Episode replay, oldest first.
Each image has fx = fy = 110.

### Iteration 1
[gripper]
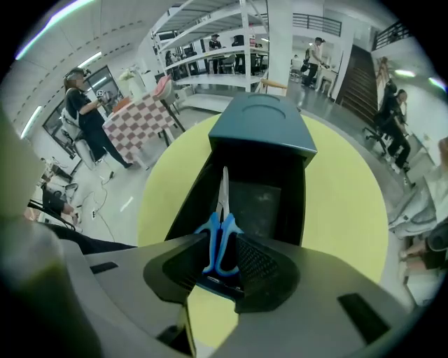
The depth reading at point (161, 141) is 1527 mm.
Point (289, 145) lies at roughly 112 mm from the camera.

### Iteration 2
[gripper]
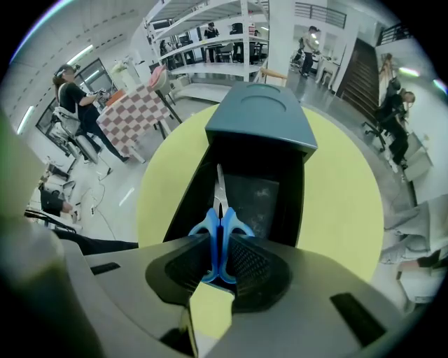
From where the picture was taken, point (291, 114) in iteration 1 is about 153 mm away.
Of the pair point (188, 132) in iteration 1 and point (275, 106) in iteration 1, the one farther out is point (188, 132) in iteration 1.
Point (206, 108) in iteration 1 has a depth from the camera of 1609 mm.
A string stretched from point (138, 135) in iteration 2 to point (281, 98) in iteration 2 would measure 1306 mm.
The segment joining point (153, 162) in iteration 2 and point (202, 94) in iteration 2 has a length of 1967 mm.
